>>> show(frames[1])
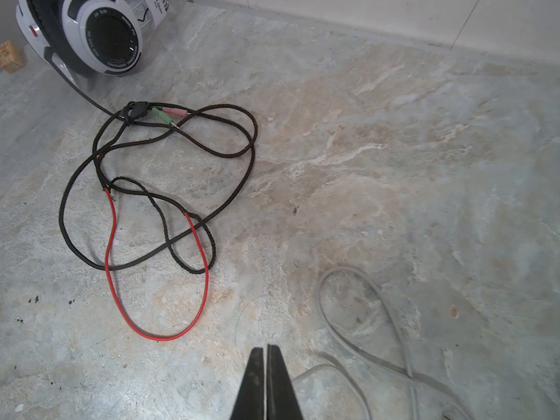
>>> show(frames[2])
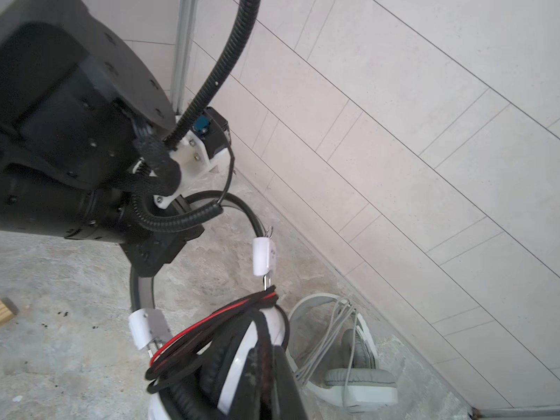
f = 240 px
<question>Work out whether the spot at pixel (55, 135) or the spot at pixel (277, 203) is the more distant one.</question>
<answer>spot at pixel (277, 203)</answer>
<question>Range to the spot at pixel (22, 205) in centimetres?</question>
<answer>12.2</answer>
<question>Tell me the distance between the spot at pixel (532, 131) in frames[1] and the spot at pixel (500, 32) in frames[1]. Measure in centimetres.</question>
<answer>14.0</answer>
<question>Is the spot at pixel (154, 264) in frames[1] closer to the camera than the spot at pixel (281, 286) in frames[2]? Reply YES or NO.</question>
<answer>YES.</answer>
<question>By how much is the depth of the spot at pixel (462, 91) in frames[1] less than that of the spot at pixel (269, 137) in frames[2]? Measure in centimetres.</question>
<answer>34.2</answer>
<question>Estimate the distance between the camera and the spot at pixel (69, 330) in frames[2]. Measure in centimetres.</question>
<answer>33.0</answer>
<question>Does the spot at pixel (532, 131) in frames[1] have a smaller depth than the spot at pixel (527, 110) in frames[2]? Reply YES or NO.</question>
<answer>YES.</answer>
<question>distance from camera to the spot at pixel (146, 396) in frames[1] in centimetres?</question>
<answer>21.4</answer>
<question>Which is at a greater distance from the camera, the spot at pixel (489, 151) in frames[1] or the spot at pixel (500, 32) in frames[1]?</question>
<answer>spot at pixel (500, 32) in frames[1]</answer>
